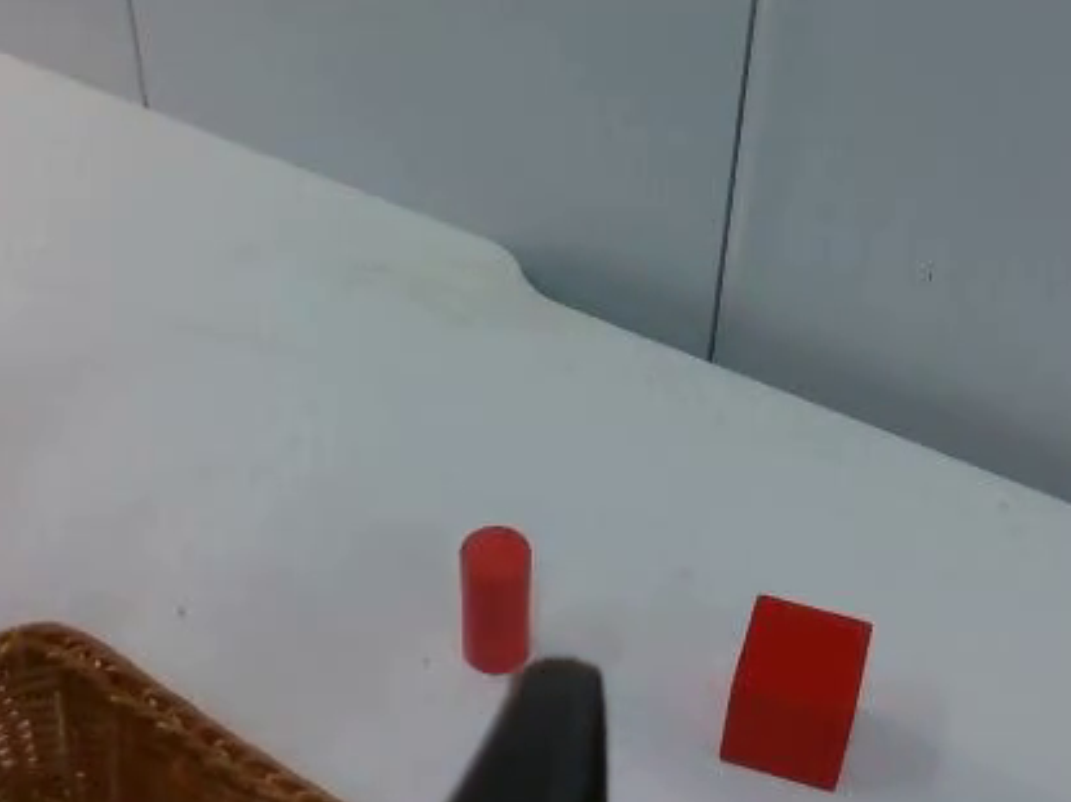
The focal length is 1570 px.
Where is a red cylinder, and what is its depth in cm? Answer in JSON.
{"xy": [494, 558], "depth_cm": 63.8}
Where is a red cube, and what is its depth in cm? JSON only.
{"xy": [798, 676], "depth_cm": 60.8}
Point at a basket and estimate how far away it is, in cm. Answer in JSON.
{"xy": [34, 785], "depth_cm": 59.3}
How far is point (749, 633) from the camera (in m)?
0.628
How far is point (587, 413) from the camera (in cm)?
80.4
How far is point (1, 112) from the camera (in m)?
1.008
